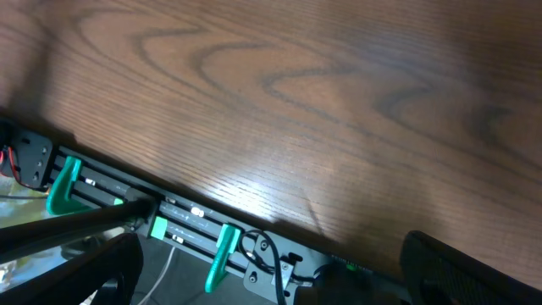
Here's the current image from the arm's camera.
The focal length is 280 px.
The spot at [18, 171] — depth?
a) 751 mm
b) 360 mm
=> b
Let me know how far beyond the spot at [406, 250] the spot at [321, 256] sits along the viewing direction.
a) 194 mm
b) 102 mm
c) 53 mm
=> a
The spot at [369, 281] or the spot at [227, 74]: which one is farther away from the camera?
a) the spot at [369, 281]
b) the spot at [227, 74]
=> b
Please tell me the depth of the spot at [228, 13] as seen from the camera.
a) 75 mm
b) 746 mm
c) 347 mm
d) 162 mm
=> c
